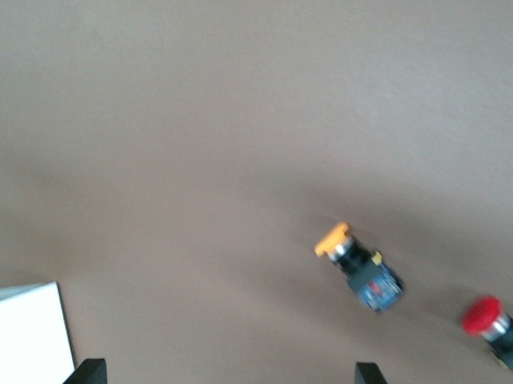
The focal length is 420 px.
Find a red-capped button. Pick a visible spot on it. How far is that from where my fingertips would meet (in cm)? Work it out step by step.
Where the fingertips would meet: pixel (234, 372), depth ≈ 16.4 cm
Red-capped button: pixel (486, 309), depth ≈ 35.2 cm
Ahead = object depth − fingertip depth = 35.2 − 16.4 = 18.8 cm
Right of the fingertips ≈ 19.9 cm
Down from the fingertips ≈ 1.6 cm
Total distance = √(ahead² + right² + down²) = √(18.8² + 19.9² + 1.6²) = 27.4 cm
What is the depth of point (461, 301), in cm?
37.2
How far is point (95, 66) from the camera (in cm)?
46.6
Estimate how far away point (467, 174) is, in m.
0.35
